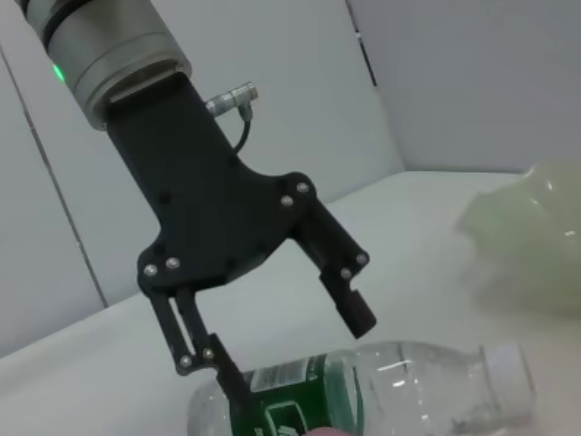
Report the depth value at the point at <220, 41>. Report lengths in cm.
Its depth is about 100.1 cm.
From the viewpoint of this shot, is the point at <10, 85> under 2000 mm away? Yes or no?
Yes.
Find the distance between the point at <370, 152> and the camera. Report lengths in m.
Maybe 1.089 m.
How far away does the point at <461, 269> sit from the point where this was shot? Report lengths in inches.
28.3 in from the camera.
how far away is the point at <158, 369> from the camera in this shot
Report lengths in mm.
Around 733 mm.
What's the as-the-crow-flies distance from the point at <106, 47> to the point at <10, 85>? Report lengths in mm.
Roughly 562 mm in a straight line.
